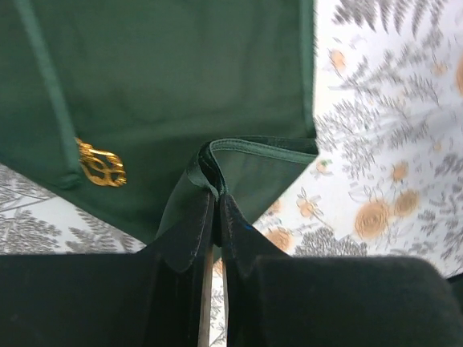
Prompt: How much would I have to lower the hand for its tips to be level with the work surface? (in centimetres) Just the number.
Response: 10.3

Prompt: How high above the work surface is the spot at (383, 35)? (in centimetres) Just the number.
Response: 0.0

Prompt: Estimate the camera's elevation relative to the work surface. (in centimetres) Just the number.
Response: 23.8

